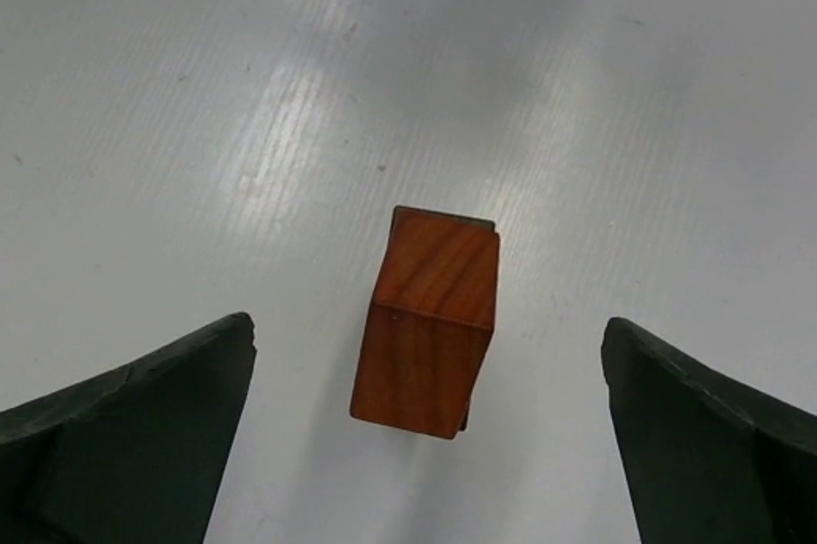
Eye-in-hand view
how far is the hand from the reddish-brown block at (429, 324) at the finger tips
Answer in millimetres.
2 millimetres.
